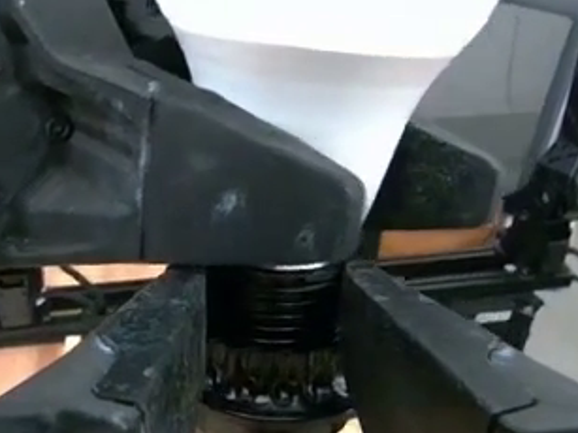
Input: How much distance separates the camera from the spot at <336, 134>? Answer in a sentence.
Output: Looking through the camera, the spot at <336, 134> is about 10.9 centimetres away.
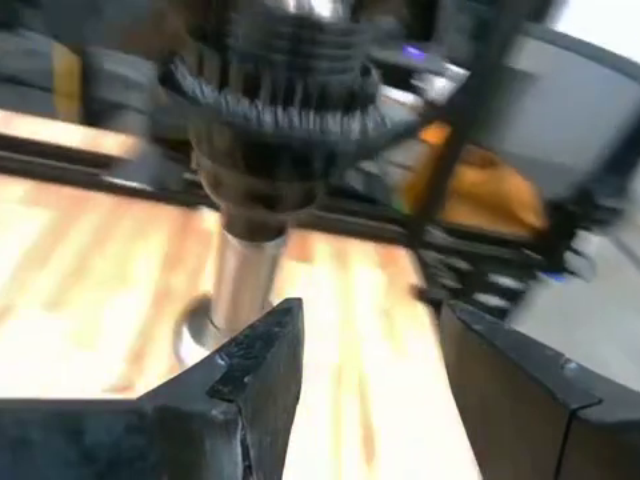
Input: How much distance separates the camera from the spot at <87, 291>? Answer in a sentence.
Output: Looking through the camera, the spot at <87, 291> is about 46.0 centimetres away.
